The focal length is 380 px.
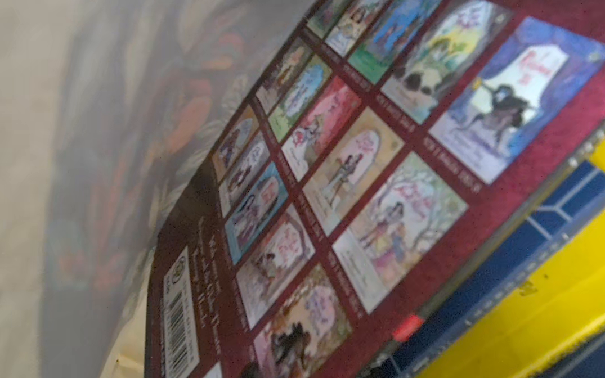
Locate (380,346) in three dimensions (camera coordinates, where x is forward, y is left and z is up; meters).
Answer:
(0.080, -0.016, -0.030)

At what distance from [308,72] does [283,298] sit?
0.085 metres

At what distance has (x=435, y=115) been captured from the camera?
9.4 cm

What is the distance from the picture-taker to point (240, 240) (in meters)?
0.141

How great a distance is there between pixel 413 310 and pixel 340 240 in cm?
3.0

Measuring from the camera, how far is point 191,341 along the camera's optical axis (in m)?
0.138

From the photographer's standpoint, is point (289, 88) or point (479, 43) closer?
point (479, 43)

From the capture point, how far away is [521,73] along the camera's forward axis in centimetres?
7.8

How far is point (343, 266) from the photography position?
9.9 centimetres

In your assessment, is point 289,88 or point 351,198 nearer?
point 351,198

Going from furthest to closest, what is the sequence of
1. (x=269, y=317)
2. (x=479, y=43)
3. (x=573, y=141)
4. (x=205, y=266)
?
1. (x=205, y=266)
2. (x=269, y=317)
3. (x=479, y=43)
4. (x=573, y=141)

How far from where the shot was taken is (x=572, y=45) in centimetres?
7.2

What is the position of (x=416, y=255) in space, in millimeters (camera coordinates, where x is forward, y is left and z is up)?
(83, -25, -13)

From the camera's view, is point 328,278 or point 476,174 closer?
point 476,174

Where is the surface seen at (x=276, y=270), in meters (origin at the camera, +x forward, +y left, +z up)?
(0.120, 0.008, -0.023)

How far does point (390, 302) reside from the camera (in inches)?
3.28

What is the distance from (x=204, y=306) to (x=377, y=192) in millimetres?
79

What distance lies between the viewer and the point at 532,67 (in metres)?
0.077

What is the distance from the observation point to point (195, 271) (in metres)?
0.156

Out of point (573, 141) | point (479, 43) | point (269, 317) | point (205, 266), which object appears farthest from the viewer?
point (205, 266)

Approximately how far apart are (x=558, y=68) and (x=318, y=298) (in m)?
0.074

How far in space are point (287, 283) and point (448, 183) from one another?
5.5 centimetres

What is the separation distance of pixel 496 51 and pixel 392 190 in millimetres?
40
